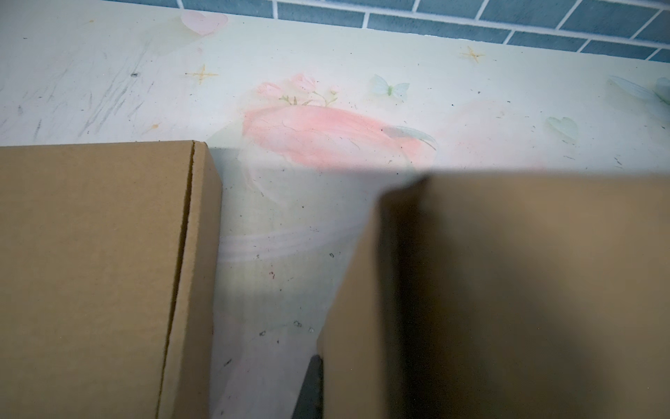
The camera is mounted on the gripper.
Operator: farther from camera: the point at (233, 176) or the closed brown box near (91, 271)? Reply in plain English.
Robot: That's the point at (233, 176).
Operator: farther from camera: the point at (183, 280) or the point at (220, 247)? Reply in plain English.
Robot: That's the point at (220, 247).
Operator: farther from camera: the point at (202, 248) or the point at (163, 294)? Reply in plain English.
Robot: That's the point at (202, 248).
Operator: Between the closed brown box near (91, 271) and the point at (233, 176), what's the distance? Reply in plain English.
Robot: My estimate is 10.4 centimeters.
